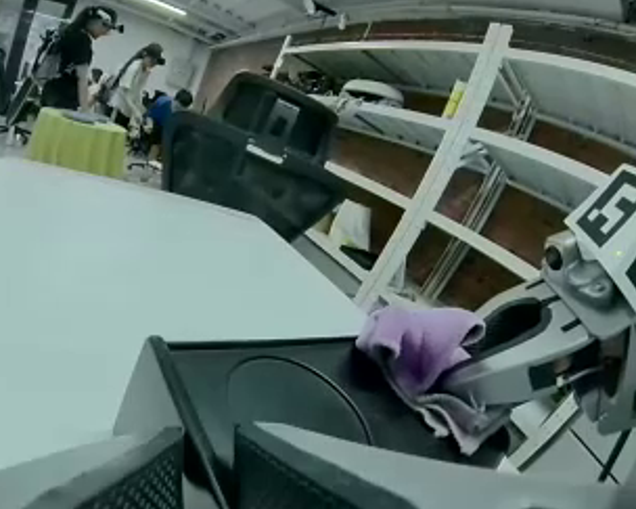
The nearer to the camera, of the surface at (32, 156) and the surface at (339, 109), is the surface at (32, 156).
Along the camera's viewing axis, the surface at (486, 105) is 2049 mm out.
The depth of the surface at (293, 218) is 942 mm.
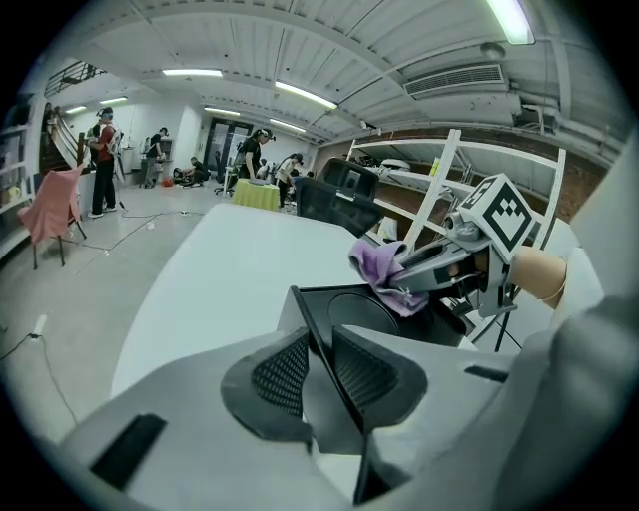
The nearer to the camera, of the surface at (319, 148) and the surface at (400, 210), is the surface at (400, 210).
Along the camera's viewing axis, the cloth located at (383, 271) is 180 mm out.
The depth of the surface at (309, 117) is 3734 mm.
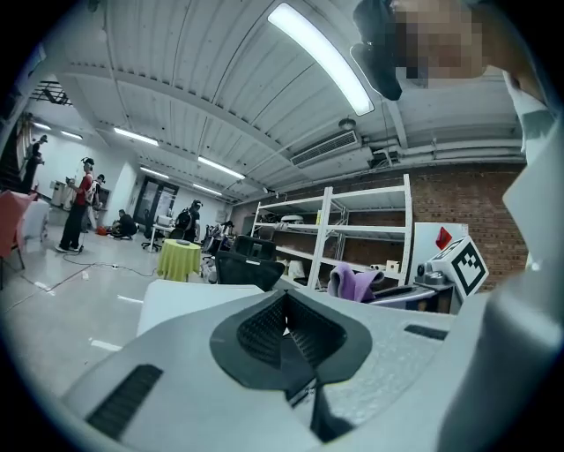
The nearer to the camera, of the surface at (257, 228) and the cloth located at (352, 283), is the cloth located at (352, 283).
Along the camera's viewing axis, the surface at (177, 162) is 3524 mm out.
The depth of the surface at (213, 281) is 1095 mm.
